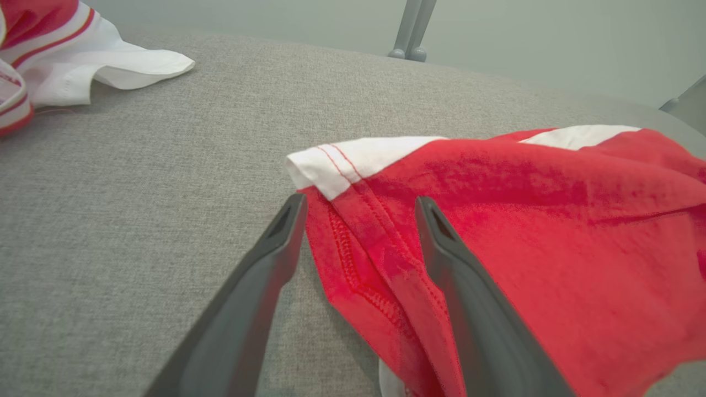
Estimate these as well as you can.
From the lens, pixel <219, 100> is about 191 mm away.
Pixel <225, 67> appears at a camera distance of 220 mm.
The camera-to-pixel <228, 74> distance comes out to 214 mm.
